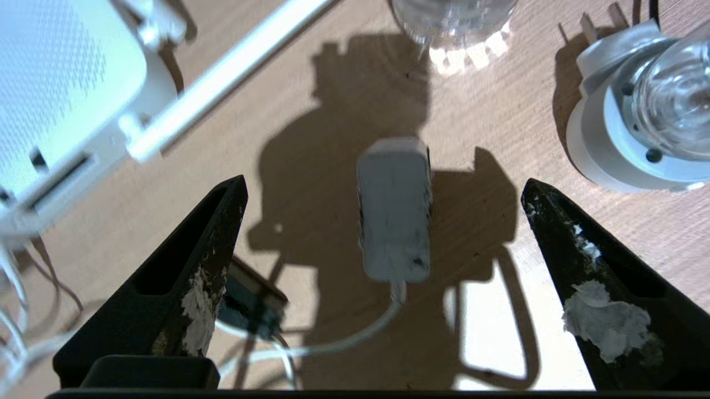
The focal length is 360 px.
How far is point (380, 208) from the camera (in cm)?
14.3
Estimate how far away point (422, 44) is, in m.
0.19
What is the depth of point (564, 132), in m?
0.18
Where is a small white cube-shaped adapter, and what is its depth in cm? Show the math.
Location: (392, 164)
Edge pixels: (360, 211), (429, 209)
Apparent size = √((429 − 360)² + (211 − 209)²) = 69 px
Actual size ≈ 2.7 cm
Depth = focal length × actual size ÷ apparent size = 360 × 2.7 ÷ 69 = 14.1 cm
